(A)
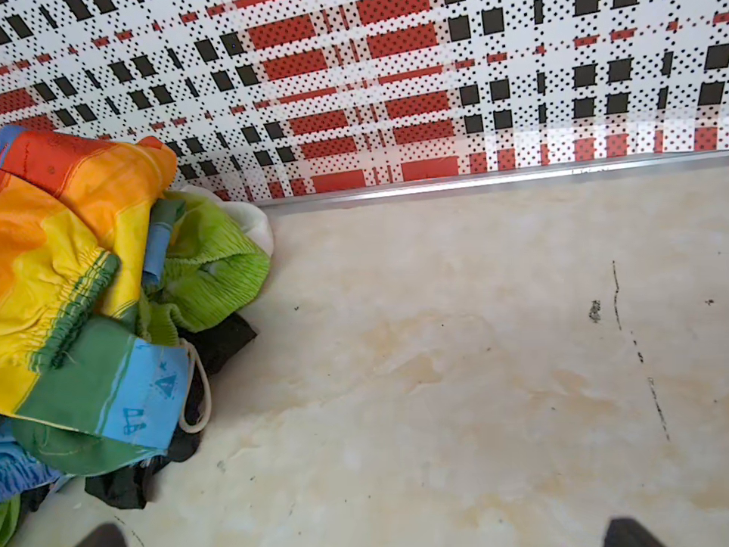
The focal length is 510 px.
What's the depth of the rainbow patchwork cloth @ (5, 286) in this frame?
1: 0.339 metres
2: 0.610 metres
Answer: 1: 0.339 metres
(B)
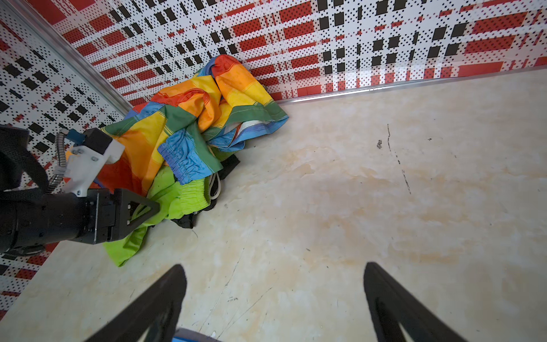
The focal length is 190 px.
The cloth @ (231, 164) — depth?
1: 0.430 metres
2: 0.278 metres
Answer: 1: 0.430 metres
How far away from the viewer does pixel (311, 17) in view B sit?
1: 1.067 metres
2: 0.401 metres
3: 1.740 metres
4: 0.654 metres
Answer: 2: 0.401 metres
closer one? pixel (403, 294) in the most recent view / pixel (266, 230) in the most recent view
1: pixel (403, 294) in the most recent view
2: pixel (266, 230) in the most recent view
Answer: 1: pixel (403, 294) in the most recent view
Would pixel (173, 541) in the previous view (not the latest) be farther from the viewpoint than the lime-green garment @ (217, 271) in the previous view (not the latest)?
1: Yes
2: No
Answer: 2: No
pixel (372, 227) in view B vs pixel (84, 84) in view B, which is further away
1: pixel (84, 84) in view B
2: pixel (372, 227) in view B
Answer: 1: pixel (84, 84) in view B
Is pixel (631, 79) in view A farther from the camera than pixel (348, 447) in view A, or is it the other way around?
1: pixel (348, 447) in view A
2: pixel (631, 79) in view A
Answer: 2: pixel (631, 79) in view A
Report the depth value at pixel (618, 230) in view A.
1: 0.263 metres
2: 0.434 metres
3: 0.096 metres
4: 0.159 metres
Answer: 2: 0.434 metres
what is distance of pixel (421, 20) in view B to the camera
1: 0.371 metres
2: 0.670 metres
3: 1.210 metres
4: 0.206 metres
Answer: 1: 0.371 metres
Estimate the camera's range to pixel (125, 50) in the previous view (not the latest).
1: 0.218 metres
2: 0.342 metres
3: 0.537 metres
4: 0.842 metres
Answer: 3: 0.537 metres
